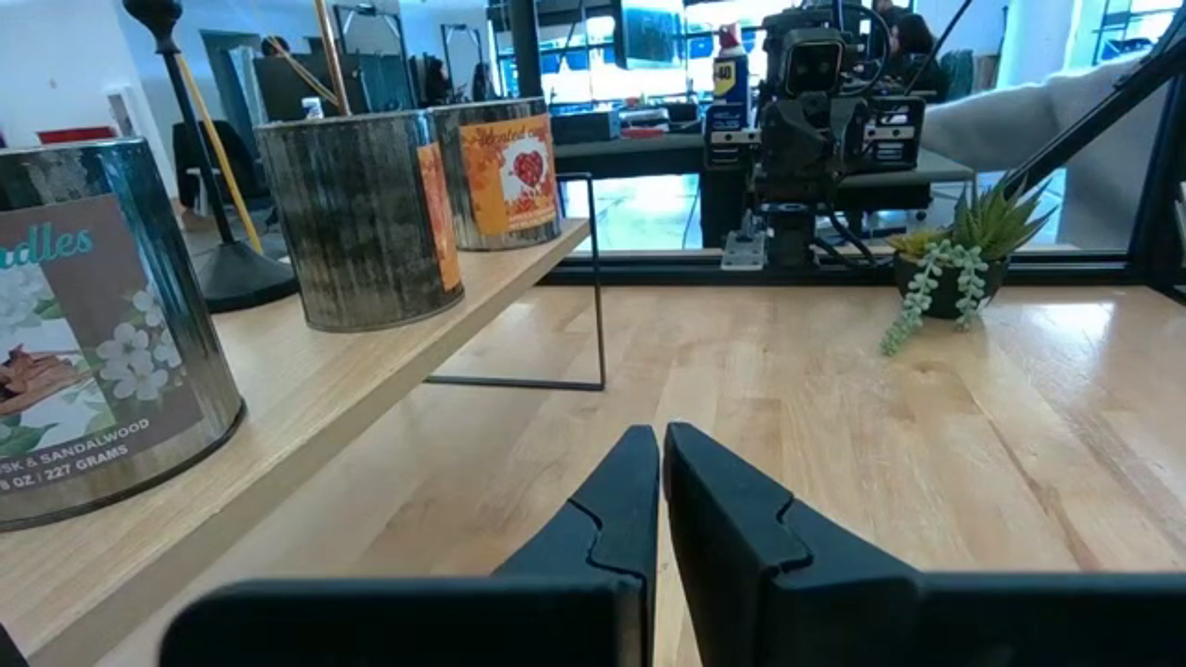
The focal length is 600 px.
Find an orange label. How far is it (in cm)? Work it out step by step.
Position in the image: (508, 145)
Opposite edges: (503, 120), (519, 229)
Apparent size = √((519 − 503)² + (229 − 120)²) = 110 px
Real size ≈ 6.5 cm
Distance from the camera = focal length × real size ÷ apparent size = 600 × 6.5 ÷ 110 = 35.5 cm
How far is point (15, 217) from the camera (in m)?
0.13
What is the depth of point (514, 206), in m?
0.38
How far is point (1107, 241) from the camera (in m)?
0.71
